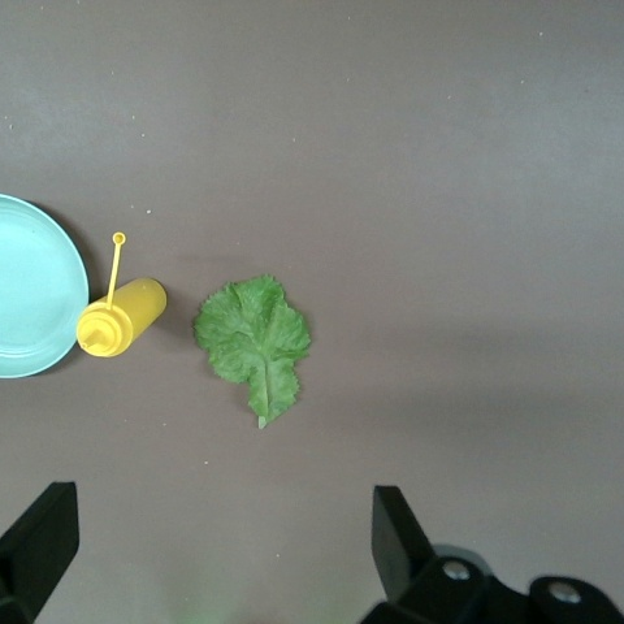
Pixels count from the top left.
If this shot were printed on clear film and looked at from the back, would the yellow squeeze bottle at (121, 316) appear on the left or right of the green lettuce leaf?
right

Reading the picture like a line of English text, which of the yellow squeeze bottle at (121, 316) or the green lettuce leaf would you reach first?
the yellow squeeze bottle

